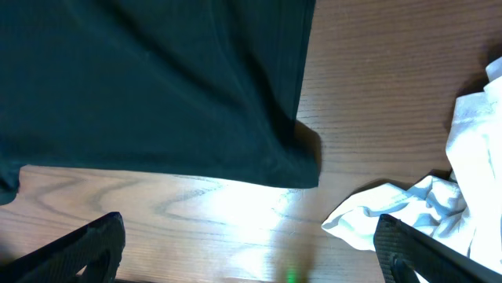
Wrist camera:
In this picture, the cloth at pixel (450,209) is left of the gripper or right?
Right.
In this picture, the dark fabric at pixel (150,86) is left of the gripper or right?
Left.
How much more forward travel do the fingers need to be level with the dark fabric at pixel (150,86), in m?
0.172 metres.
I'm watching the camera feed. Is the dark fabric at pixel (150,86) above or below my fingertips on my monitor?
Above.
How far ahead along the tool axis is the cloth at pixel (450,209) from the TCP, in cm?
11.0 centimetres.
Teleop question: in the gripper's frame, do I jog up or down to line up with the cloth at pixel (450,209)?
Down.
